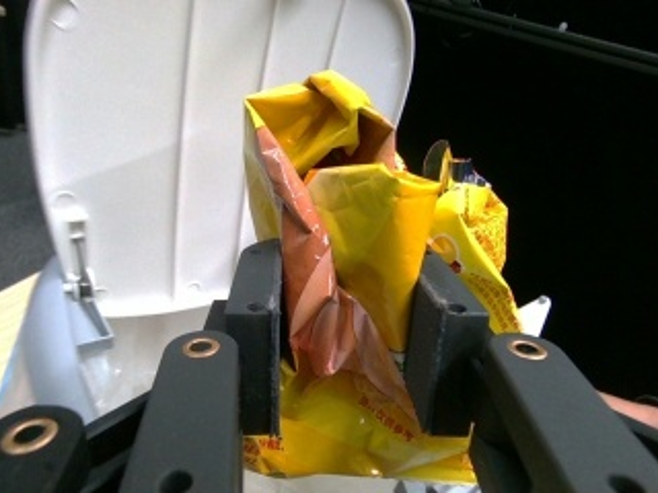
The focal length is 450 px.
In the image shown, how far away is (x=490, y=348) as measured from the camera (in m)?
0.07

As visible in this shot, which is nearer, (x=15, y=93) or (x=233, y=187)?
(x=233, y=187)

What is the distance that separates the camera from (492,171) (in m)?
1.19

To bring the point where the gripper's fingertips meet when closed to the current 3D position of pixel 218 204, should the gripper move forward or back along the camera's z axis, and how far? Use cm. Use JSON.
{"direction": "forward", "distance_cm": 7.7}

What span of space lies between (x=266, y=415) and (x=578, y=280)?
129.9cm

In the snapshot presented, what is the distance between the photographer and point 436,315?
0.08 meters

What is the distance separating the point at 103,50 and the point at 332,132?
8.4cm

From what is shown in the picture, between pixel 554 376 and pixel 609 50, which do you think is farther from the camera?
pixel 609 50

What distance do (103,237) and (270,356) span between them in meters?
0.12

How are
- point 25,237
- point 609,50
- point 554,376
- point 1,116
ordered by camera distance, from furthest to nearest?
point 1,116 > point 25,237 > point 609,50 > point 554,376

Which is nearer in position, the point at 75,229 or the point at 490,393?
the point at 490,393

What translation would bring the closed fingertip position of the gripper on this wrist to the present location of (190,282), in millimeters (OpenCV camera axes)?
(-65, 10, 85)

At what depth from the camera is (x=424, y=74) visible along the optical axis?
3.822 ft

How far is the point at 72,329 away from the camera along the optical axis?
0.14m

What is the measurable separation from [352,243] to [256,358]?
0.097ft

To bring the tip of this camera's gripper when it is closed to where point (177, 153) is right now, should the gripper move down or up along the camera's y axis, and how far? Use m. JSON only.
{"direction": "up", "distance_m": 0.042}

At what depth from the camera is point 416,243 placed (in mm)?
84

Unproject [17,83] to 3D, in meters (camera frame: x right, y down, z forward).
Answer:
(-1.544, -0.812, 2.074)

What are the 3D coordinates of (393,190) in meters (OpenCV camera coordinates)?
(0.011, -0.010, 0.080)

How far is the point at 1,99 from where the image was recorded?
2.04 m

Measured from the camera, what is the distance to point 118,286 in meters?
0.17

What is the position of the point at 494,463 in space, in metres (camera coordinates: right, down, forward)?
(0.026, 0.034, 0.072)

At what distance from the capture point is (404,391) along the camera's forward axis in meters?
0.09

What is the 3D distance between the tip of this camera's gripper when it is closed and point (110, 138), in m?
0.09

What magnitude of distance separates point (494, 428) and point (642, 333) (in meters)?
1.35

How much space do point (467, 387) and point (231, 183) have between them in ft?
0.45

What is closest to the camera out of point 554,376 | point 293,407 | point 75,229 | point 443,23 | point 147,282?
point 554,376
